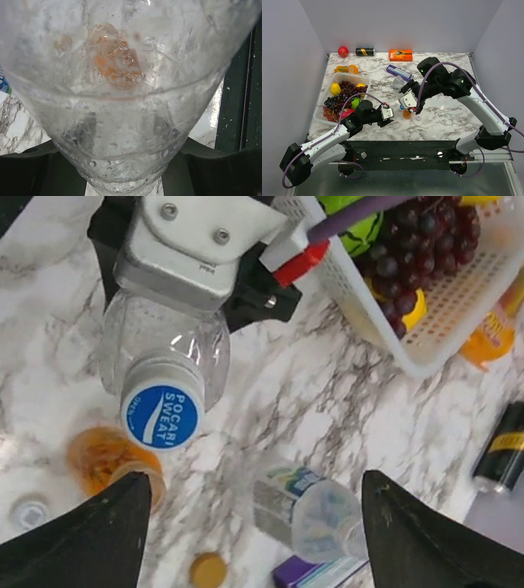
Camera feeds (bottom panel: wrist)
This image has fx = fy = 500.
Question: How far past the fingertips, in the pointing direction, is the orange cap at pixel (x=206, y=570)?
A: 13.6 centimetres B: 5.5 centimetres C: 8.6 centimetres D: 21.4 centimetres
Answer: A: 13.6 centimetres

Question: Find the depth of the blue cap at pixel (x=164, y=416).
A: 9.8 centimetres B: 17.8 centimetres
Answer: B: 17.8 centimetres

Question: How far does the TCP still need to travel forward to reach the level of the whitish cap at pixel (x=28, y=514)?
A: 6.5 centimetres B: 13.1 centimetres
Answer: B: 13.1 centimetres

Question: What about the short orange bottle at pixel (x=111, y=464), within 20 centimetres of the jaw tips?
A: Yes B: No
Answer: B: No

